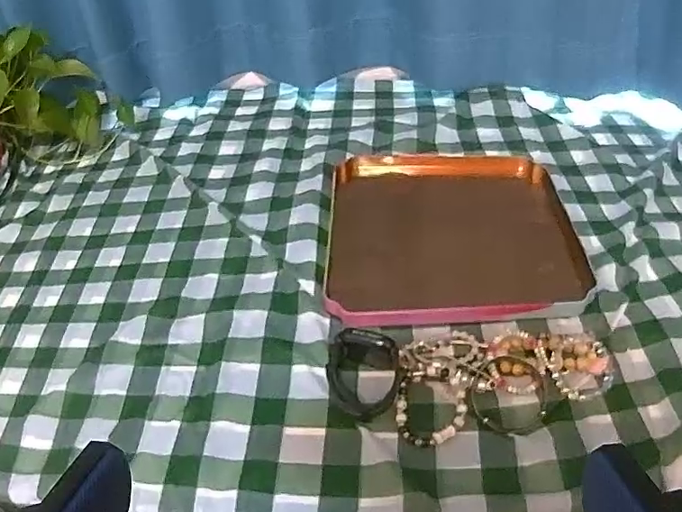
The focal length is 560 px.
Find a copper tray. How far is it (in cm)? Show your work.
Pixel: (433, 239)
Edge pixels: (330, 239), (577, 239)
Apparent size = 577 - 330 = 247 px
True size ~ 25.9 cm
Distance from the camera = focal length * true size / apparent size = 560 * 25.9 / 247 = 58.7 cm
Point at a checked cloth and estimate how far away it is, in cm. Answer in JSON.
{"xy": [133, 296], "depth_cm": 52.5}
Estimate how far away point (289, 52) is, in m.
0.764
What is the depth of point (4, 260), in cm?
57.9
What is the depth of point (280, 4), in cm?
71.4
